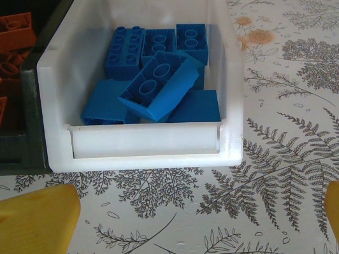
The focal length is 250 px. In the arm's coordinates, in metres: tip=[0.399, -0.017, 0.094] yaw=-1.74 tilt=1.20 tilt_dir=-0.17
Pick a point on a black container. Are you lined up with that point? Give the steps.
Black container: at (24, 154)
Going straight down, the gripper lands at: (202, 249)
Gap right in the picture ≈ -0.108 m
Gap up in the picture ≈ 0.043 m
Picture right, in the arm's axes = (cos(yaw), sin(yaw)) = (cos(-1.74), sin(-1.74)) = (-0.168, -0.986)
Picture up, in the arm's axes = (-sin(yaw), cos(yaw)) = (0.986, -0.168)
Move = gap right * picture right + gap up * picture up = -0.108 * (-0.168, -0.986) + 0.043 * (0.986, -0.168) = (0.061, 0.099) m
Goal = tip + move = (0.399, -0.017) + (0.061, 0.099) = (0.460, 0.082) m
Distance to move = sqrt(0.061^2 + 0.099^2) = 0.116 m
Lined up (within 0.02 m)? 0.116 >= 0.02, so no
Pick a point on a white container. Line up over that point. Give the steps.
White container: at (146, 139)
Going straight down, the gripper lands at: (202, 249)
Gap right in the picture ≈ -0.033 m
Gap up in the picture ≈ 0.051 m
Picture right, in the arm's axes = (cos(yaw), sin(yaw)) = (cos(-1.74), sin(-1.74)) = (-0.168, -0.986)
Picture up, in the arm's axes = (-sin(yaw), cos(yaw)) = (0.986, -0.168)
Move = gap right * picture right + gap up * picture up = -0.033 * (-0.168, -0.986) + 0.051 * (0.986, -0.168) = (0.056, 0.024) m
Goal = tip + move = (0.399, -0.017) + (0.056, 0.024) = (0.455, 0.007) m
Distance to move = sqrt(0.056^2 + 0.024^2) = 0.061 m
Lined up already (within 0.02 m)? 0.061 >= 0.02, so no
